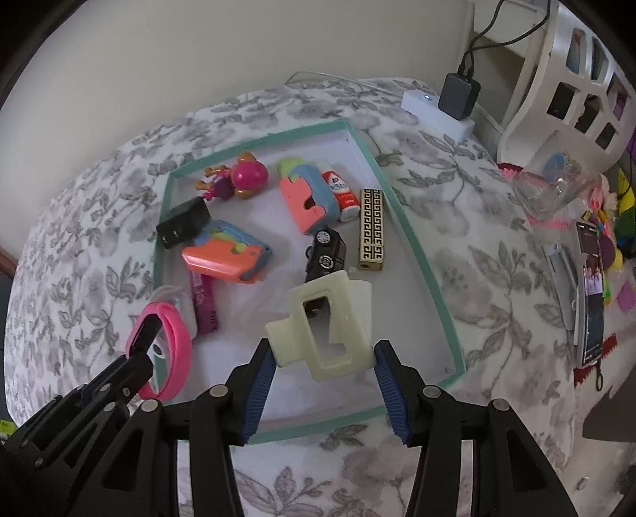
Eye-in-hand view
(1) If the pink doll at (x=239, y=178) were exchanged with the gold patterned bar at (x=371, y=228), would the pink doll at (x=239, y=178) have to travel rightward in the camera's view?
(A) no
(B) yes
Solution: B
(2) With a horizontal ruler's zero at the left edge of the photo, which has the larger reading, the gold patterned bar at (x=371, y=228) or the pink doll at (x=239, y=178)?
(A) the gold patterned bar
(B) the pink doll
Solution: A
